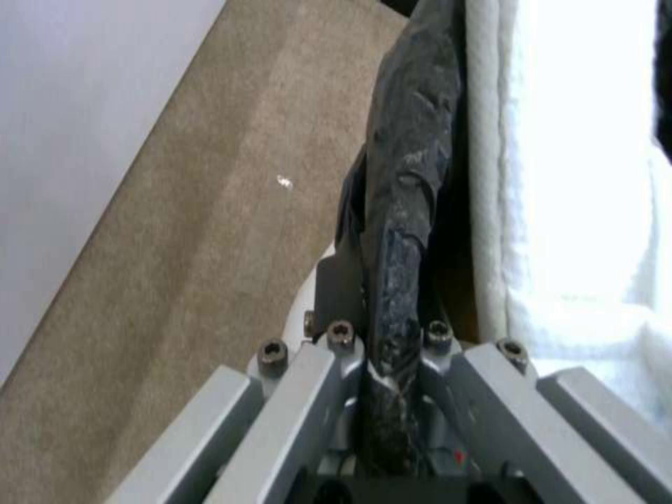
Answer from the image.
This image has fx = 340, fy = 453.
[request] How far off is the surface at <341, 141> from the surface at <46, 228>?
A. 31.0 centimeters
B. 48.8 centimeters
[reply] B
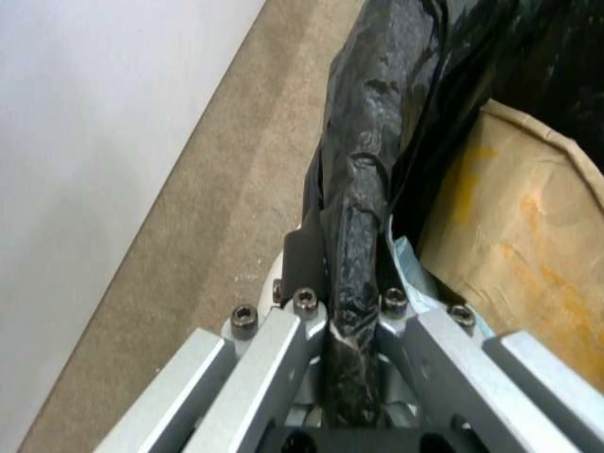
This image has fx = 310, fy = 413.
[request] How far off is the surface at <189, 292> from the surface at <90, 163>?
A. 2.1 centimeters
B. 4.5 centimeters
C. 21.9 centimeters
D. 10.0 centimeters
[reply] C
